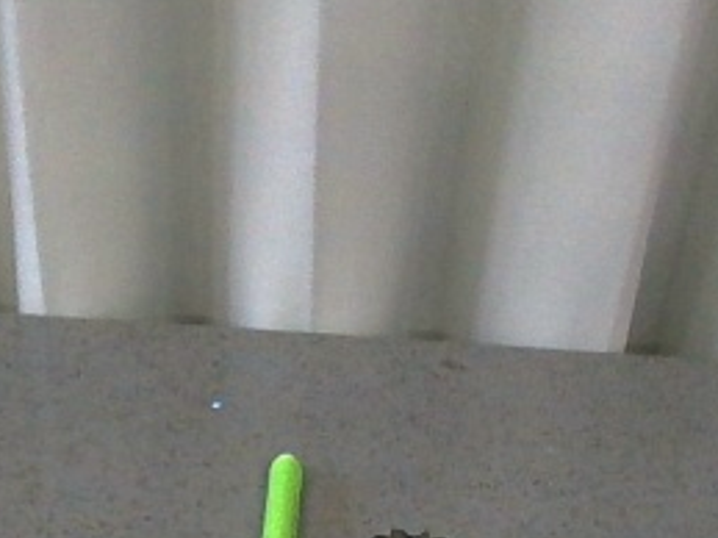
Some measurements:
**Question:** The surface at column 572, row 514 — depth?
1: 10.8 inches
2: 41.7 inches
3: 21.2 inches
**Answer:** 3

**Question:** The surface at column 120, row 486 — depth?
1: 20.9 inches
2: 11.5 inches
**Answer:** 1

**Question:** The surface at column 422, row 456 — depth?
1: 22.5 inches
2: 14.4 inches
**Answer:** 1

